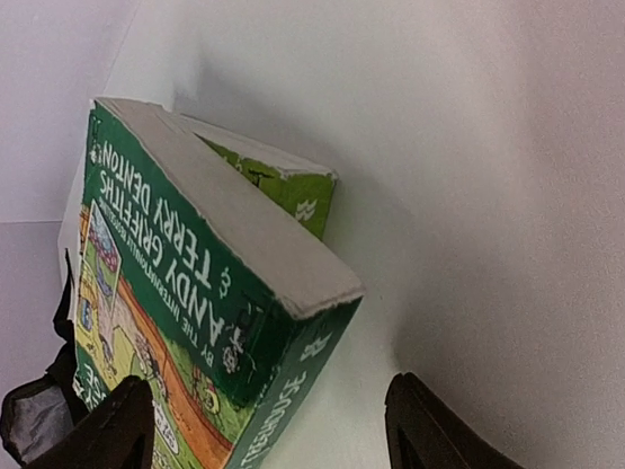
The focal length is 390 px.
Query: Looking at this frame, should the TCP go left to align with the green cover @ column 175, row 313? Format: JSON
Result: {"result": true}
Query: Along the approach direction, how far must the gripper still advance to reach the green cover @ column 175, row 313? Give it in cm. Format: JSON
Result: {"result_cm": 1.9}
